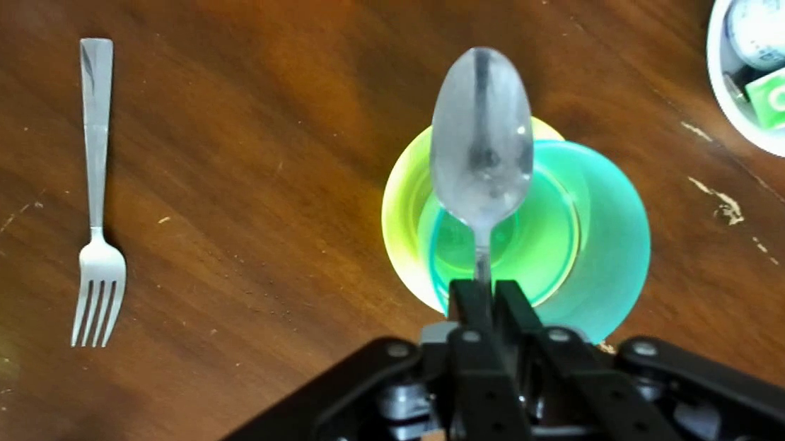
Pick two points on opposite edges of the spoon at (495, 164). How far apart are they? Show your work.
Actual size ≈ 3.5 cm
Edges: (430, 164), (532, 164)
Size in the image = 532 - 430 = 102 px
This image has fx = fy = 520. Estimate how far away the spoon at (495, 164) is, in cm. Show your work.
Depth = focal length * actual size / size in the image = 520 * 3.5 / 102 = 17.8 cm
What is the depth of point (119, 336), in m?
0.34
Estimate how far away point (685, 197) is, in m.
0.34
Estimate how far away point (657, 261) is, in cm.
34.9
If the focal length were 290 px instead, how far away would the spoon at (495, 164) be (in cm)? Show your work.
Depth = focal length * actual size / size in the image = 290 * 3.5 / 102 = 10.0 cm
